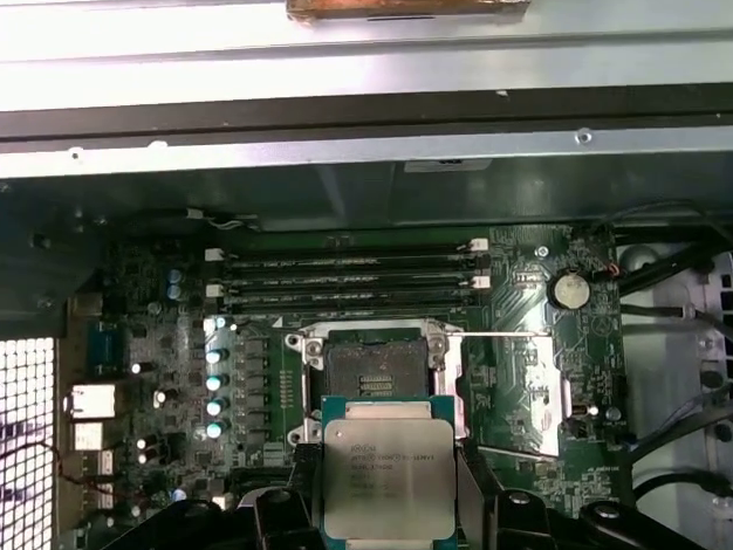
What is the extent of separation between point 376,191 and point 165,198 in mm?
92

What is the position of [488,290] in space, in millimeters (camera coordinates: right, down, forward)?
(70, 9, 269)

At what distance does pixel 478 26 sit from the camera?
30.2cm

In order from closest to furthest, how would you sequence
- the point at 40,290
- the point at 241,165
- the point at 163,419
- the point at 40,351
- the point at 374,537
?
the point at 241,165 < the point at 374,537 < the point at 40,290 < the point at 40,351 < the point at 163,419

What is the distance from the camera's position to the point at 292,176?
0.570 ft

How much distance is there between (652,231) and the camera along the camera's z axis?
287mm

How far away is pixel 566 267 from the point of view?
271 millimetres

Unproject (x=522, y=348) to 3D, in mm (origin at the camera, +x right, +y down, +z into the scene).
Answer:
(90, 42, 268)

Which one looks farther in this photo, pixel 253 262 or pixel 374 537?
pixel 253 262

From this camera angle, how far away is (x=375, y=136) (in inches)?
4.90

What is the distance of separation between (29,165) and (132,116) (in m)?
0.032

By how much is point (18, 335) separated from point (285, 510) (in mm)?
180

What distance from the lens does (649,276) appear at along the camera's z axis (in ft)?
0.912

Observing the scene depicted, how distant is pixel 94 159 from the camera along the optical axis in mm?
125

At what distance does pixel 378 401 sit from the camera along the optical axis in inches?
6.21

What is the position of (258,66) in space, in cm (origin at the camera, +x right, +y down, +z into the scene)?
(-7.0, -13.6, 30.0)

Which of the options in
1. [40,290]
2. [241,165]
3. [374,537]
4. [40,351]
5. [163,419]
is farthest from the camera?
[163,419]

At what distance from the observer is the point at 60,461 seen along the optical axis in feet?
0.761

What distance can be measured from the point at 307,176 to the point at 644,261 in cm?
22.5

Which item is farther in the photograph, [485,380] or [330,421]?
[485,380]

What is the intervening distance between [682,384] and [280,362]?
0.241m

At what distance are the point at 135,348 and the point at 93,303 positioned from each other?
0.122ft
